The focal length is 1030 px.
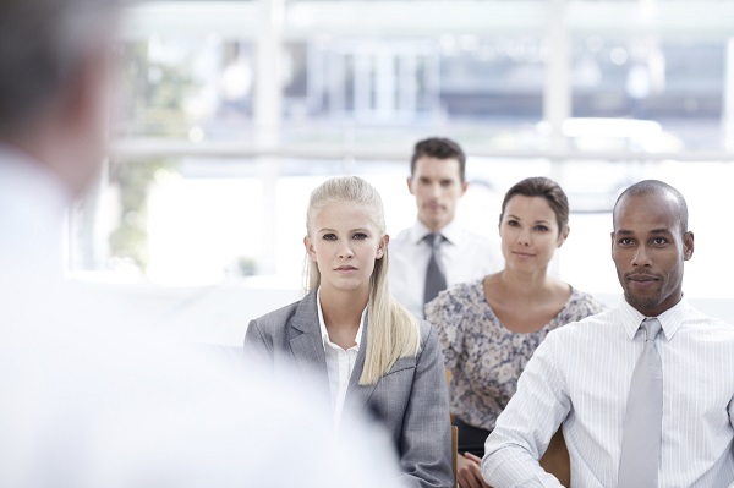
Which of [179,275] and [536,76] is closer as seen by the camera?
[179,275]

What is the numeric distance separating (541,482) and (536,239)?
1.04 meters

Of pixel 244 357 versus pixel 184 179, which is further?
pixel 184 179

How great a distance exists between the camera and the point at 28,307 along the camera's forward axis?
45cm

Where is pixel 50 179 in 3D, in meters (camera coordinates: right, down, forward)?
(-0.14, -0.03, 0.44)

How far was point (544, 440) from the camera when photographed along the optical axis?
7.89ft

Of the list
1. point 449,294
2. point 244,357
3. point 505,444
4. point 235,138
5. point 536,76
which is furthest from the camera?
point 536,76

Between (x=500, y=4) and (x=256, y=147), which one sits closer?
(x=256, y=147)

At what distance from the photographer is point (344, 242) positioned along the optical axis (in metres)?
2.59

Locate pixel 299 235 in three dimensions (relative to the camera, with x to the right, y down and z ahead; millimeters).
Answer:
(-381, -48, 5785)

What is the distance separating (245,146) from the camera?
5.55 metres

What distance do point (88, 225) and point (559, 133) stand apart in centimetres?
561

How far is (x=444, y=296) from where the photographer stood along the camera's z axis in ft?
10.3

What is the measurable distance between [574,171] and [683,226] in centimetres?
326

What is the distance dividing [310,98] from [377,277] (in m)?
6.20

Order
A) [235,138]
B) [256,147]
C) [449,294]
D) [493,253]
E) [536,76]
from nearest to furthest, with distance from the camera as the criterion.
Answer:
[449,294]
[493,253]
[256,147]
[235,138]
[536,76]

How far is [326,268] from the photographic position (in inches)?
102

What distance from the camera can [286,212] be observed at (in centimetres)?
598

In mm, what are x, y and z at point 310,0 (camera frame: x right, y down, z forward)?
(-404, -1729, 7324)

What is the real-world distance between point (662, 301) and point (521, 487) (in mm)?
548

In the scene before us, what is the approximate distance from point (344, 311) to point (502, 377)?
0.66m

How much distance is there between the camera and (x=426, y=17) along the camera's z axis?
7.33 meters

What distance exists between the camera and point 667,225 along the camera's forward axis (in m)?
2.47
